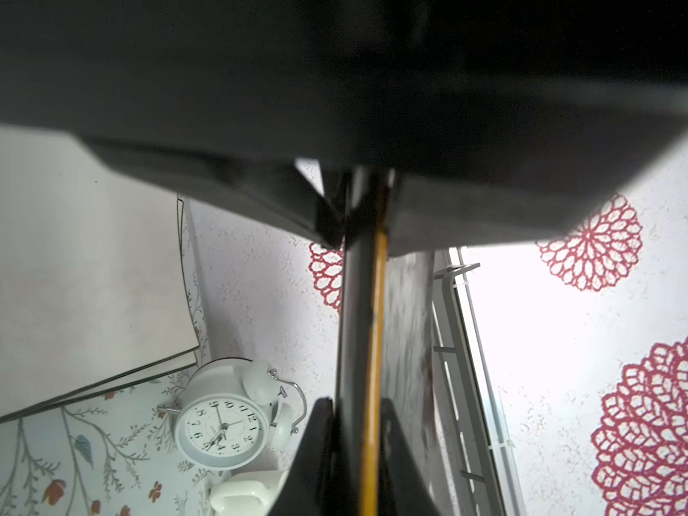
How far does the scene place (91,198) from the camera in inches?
12.11

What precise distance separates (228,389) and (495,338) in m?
0.406

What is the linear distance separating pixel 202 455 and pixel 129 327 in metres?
0.165

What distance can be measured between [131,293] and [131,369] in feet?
0.258

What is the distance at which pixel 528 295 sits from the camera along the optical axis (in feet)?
1.539

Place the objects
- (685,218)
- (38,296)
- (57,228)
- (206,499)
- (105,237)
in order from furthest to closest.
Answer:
(685,218) → (206,499) → (105,237) → (57,228) → (38,296)

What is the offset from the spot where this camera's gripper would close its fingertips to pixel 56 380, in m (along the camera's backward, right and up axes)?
(-0.149, -0.236, -0.044)

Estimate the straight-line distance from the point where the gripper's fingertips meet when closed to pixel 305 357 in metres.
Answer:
0.428

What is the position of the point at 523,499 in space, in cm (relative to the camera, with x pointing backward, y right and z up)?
(-46.3, 29.3, -36.4)

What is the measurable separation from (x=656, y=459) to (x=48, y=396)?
0.781 meters

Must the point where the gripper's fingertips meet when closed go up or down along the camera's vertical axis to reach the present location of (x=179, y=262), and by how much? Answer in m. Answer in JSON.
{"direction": "up", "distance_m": 0.043}

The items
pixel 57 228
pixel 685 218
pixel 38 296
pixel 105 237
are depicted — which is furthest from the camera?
pixel 685 218

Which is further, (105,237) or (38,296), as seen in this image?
(105,237)

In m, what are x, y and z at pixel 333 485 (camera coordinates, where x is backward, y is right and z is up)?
(-0.064, -0.002, -0.046)

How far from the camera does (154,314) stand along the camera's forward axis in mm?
360

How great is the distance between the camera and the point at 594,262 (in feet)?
1.508

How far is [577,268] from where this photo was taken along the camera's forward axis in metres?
0.462

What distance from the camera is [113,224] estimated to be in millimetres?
328

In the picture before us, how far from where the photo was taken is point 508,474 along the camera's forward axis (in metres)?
0.434

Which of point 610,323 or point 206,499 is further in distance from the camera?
point 610,323

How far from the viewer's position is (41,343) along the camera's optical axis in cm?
23.9

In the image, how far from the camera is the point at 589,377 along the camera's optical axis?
0.456 metres

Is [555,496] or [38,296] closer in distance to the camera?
[38,296]

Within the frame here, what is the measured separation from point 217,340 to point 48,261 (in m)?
0.290

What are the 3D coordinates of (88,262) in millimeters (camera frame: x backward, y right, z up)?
(-292, -249, -4)

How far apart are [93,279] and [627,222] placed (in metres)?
0.734

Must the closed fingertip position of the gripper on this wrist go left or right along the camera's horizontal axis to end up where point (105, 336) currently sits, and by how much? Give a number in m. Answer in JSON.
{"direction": "left", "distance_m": 0.237}
